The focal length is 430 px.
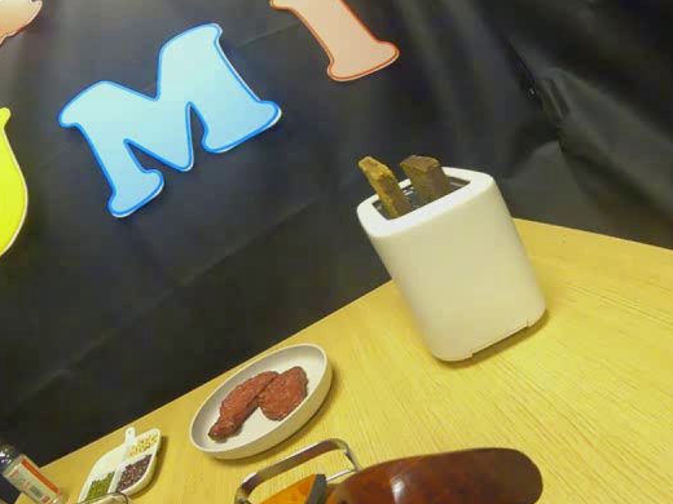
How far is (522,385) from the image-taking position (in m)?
0.287

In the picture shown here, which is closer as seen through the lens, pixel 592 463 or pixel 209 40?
pixel 592 463

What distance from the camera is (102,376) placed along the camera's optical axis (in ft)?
2.214

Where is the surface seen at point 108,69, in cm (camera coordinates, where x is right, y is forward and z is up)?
(-43.8, 63.7, 41.8)

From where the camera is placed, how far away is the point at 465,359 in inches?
14.26

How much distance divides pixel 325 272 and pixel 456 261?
0.433 meters

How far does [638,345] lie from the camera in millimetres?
248

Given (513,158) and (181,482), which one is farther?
(513,158)

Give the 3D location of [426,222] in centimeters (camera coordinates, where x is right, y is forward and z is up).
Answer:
(6.8, 30.9, 2.6)

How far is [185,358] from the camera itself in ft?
2.303

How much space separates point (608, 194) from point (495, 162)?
23.7cm

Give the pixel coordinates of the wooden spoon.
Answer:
(427, 494)

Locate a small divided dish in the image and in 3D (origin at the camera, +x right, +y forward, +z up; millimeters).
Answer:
(123, 468), at (-311, 454, -335)

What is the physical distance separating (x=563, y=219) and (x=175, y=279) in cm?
73.9

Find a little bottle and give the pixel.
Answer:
[17, 465]

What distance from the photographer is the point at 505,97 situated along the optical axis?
0.734m

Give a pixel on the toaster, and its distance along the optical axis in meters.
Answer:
(460, 265), 0.317 meters

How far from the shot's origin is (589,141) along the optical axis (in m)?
0.651

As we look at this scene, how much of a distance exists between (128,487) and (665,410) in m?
0.572

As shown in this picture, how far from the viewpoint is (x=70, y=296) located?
0.654 metres

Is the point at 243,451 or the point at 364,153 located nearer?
the point at 243,451

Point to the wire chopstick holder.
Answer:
(298, 465)
